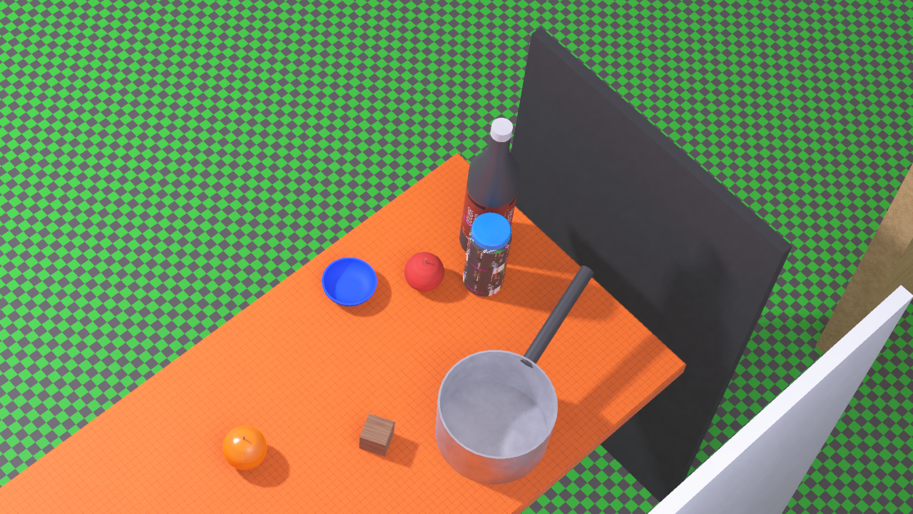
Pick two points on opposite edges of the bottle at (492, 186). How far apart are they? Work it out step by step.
Real span ≈ 7.4 cm
Opposite edges: (467, 182), (517, 190)
Apparent span = √((517 - 467)² + (190 - 182)²) = 51 px
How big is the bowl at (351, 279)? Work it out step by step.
Real span ≈ 7.9 cm
Opposite edges: (331, 300), (367, 263)
Apparent span = √((367 - 331)² + (300 - 263)²) = 52 px
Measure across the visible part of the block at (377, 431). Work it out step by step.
Real span ≈ 5.1 cm
Opposite edges: (371, 451), (382, 417)
Apparent span = √((382 - 371)² + (451 - 417)²) = 36 px
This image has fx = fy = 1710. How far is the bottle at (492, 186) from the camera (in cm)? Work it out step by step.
Depth = focal length × real span / apparent span = 1710 × 7.4 / 51 = 248.1 cm
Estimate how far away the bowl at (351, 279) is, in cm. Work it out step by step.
Depth = focal length × real span / apparent span = 1710 × 7.9 / 52 = 259.8 cm
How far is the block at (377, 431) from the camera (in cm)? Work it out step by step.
Depth = focal length × real span / apparent span = 1710 × 5.1 / 36 = 242.2 cm
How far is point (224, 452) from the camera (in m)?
2.41
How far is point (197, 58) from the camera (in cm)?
377.0
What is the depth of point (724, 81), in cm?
384.4
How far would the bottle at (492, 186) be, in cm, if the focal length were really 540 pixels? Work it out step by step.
Depth = focal length × real span / apparent span = 540 × 7.4 / 51 = 78.4 cm
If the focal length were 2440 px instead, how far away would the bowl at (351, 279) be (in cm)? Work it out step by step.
Depth = focal length × real span / apparent span = 2440 × 7.9 / 52 = 370.7 cm
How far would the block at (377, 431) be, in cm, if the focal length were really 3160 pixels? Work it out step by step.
Depth = focal length × real span / apparent span = 3160 × 5.1 / 36 = 447.7 cm
